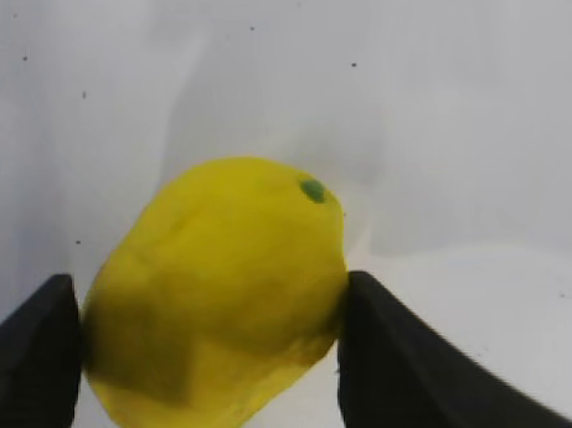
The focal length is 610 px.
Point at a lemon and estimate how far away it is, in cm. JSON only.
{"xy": [214, 303], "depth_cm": 11.1}
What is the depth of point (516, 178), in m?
0.138
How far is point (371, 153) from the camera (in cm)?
14.6
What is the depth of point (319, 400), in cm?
15.1
